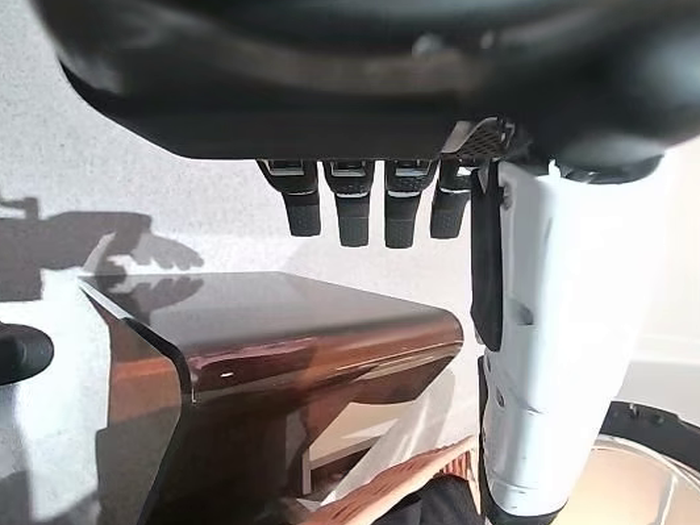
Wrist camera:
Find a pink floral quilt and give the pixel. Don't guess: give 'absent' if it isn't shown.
absent
Point to the box, then give the depth in centimeters. Don't guess: give 'absent' if it isn't shown.
<279, 334>, 29.1 cm
